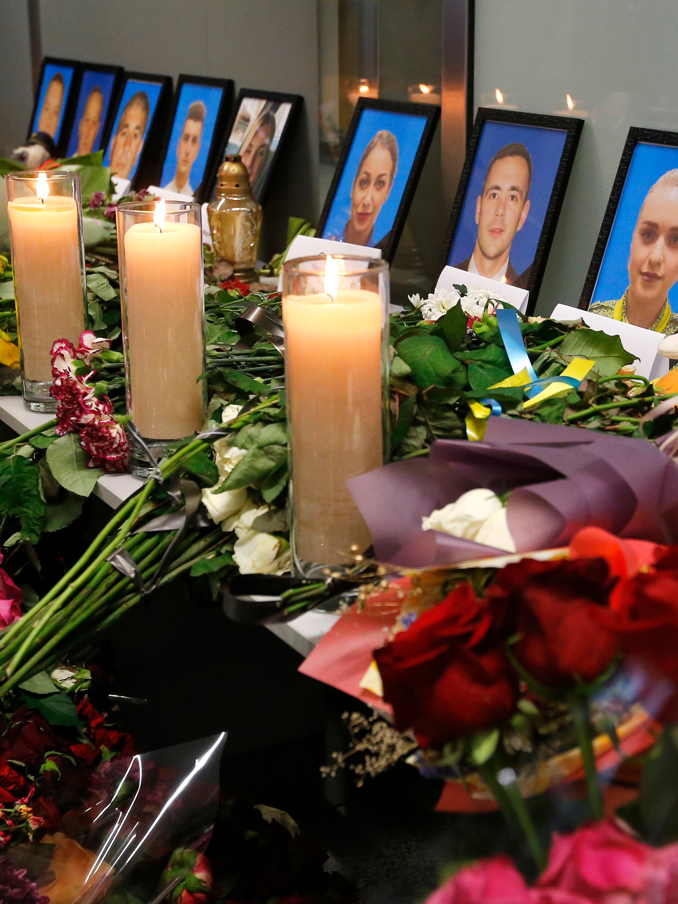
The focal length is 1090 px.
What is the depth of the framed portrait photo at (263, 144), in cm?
245.1
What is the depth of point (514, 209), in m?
1.686
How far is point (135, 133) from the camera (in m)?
2.891
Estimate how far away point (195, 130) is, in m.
2.645
